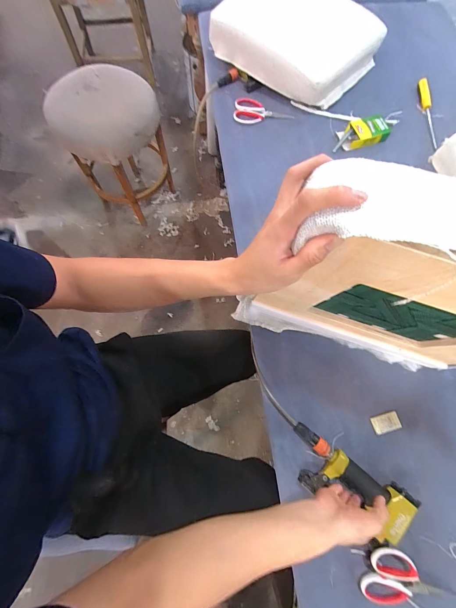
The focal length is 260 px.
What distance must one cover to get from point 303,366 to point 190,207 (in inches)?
53.13

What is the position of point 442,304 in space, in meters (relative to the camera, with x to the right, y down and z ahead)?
(0.258, 0.001, 0.315)

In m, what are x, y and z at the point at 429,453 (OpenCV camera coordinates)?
(0.456, 0.339, 0.592)

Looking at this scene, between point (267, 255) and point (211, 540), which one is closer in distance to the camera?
point (267, 255)

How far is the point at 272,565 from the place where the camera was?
1.155ft

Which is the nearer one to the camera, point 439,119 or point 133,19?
point 439,119

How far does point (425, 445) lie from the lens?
0.595 metres

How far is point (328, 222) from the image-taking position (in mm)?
236

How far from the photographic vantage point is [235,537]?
1.197 ft

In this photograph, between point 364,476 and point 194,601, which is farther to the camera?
point 364,476

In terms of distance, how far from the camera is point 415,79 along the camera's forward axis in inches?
36.01

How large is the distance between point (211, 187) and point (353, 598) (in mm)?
1794

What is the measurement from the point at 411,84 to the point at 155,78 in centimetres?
177.6

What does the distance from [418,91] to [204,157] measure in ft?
4.146

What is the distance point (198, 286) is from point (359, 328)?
379 mm

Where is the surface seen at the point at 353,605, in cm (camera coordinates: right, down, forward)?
(23.1, 55.4, 48.1)

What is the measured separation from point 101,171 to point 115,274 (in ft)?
4.674

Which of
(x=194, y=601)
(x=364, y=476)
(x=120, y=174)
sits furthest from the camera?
(x=120, y=174)

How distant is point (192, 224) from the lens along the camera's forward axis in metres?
1.625

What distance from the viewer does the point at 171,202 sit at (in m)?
1.670

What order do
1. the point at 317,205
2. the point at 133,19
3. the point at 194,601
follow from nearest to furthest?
the point at 317,205, the point at 194,601, the point at 133,19

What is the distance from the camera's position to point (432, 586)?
49.3 centimetres

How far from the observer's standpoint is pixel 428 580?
0.508 meters
